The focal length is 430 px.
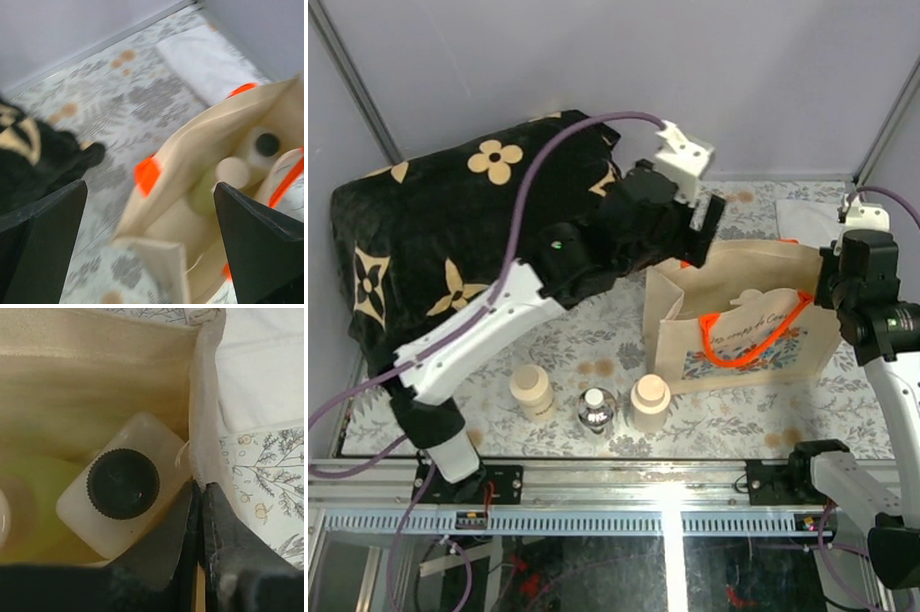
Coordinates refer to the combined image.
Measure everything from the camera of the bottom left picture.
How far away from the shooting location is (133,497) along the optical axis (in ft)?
0.717

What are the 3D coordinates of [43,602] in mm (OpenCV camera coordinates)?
(-8, 11, 34)

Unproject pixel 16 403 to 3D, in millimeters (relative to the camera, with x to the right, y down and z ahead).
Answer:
(-76, -32, 252)

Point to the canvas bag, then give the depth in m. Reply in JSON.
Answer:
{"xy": [14, 375], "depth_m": 0.208}

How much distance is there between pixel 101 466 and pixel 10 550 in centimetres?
6.1

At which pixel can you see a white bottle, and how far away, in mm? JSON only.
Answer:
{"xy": [118, 485], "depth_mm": 220}

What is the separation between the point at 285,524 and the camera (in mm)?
390

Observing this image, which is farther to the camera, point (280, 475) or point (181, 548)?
point (280, 475)

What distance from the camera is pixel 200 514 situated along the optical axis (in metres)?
0.114

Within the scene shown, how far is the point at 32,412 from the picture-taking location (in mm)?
267

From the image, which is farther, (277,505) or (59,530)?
(277,505)

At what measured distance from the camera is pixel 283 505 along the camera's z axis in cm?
39.1

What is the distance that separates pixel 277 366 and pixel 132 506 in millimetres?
223

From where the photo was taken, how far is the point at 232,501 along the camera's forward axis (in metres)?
0.386

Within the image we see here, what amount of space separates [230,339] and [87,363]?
22.4 centimetres

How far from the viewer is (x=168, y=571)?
0.075m

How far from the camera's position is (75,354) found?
179mm

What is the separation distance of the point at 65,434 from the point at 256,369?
0.595 feet

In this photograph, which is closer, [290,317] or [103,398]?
[103,398]
